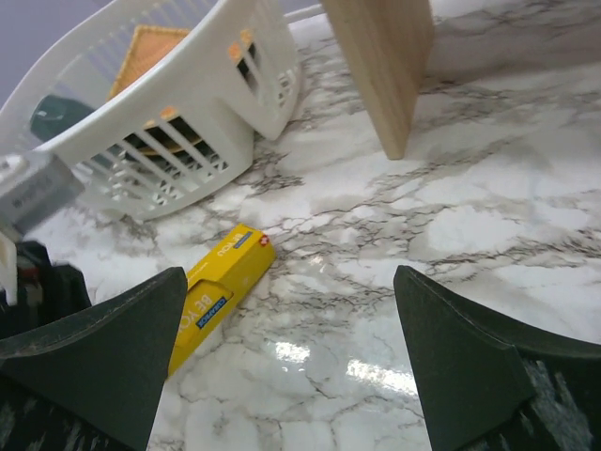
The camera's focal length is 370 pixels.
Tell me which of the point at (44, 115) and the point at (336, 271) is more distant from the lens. The point at (44, 115)
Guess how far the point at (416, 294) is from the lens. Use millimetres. Approximately 122 millimeters
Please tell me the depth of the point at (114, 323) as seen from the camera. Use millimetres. Approximately 94 millimeters
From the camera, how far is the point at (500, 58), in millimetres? Approximately 356 millimeters
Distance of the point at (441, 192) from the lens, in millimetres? Approximately 309 millimeters
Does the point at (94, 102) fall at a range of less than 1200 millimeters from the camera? Yep
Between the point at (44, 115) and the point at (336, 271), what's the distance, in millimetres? Approximately 446 millimeters
